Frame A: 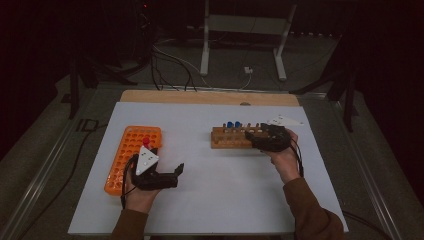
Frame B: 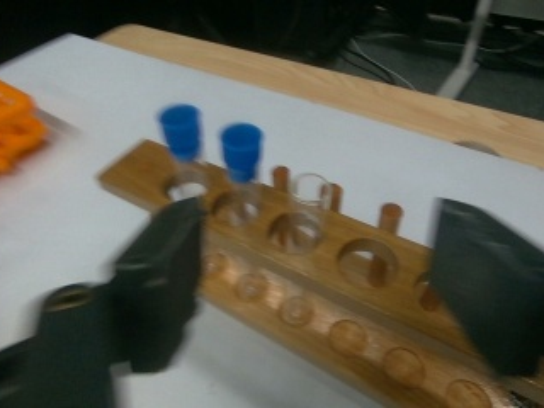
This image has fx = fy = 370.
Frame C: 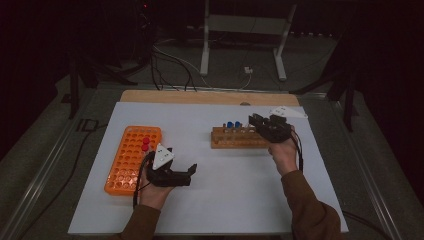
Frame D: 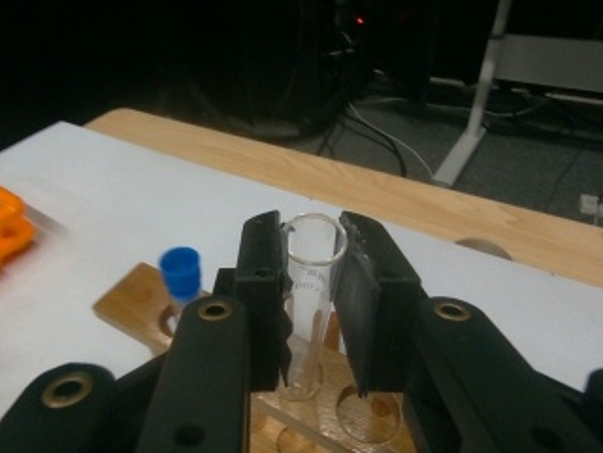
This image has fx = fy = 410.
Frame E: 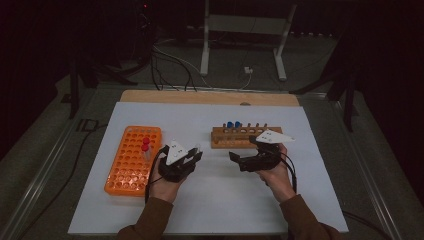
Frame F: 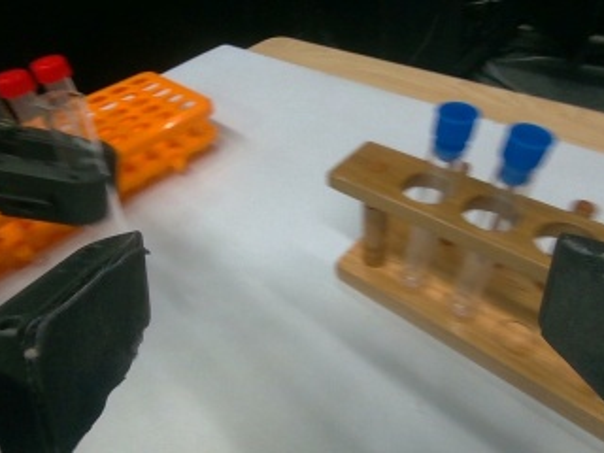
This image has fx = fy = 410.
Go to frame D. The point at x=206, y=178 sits 42.7 cm from the camera.
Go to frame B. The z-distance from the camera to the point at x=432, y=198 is 26.8 cm.
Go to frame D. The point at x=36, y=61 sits 108.6 cm from the camera.
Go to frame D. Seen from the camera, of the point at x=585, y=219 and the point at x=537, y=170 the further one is the point at x=537, y=170.
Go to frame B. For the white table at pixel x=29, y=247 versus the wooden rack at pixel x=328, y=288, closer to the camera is the wooden rack.
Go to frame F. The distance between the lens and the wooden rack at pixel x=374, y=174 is 19.8 cm.
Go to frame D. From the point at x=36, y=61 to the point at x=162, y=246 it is 107.8 cm.
